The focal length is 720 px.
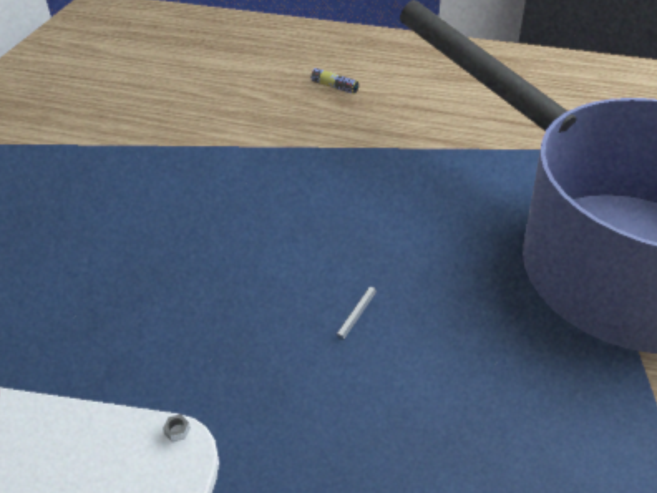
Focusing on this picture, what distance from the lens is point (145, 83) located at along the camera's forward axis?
743 millimetres

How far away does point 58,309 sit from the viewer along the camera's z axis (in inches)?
20.47

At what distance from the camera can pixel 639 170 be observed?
22.50 inches

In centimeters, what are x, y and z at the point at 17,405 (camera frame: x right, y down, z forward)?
(-13.7, 7.0, 32.8)

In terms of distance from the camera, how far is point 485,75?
55.2 centimetres

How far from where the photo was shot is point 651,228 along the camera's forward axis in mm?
562

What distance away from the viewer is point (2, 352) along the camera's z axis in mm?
493

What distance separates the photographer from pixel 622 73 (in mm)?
742

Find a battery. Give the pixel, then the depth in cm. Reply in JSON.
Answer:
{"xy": [334, 80], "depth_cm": 71.9}

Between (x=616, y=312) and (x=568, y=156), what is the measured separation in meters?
0.142

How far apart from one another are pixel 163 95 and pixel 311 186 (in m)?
0.213

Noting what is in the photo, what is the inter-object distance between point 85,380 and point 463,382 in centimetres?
24.3

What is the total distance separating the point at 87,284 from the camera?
1.761 feet

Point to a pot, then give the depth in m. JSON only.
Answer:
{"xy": [646, 195], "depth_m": 0.584}

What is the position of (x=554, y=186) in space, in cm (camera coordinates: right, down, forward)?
(14.6, -3.9, 45.9)
